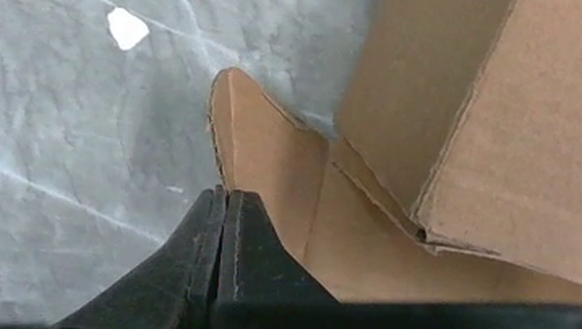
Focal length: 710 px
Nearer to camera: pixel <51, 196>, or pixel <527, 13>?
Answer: pixel <527, 13>
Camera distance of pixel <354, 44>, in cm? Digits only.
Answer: 17.9
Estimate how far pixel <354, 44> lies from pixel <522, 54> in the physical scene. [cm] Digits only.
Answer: 6.6
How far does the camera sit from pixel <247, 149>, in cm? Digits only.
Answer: 16.9
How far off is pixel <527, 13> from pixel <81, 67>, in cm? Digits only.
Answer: 10.6
